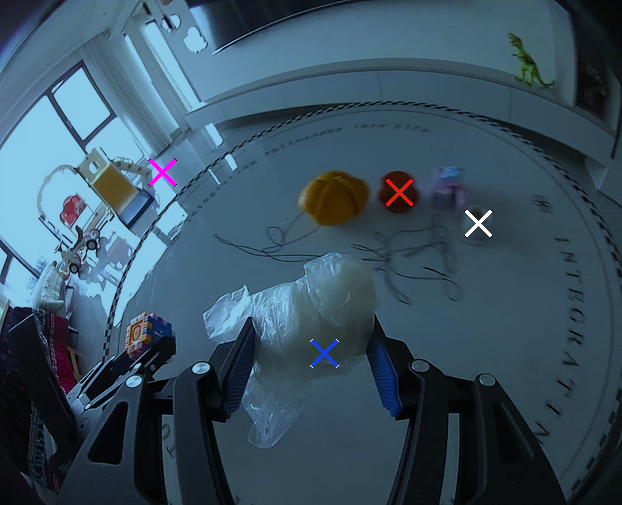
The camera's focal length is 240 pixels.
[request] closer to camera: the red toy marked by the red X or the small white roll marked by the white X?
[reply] The small white roll
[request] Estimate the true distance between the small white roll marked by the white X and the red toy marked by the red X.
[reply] 8 cm
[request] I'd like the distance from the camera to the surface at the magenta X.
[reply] 206 cm
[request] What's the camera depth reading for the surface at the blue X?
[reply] 11 cm
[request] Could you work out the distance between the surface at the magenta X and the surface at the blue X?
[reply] 272 cm
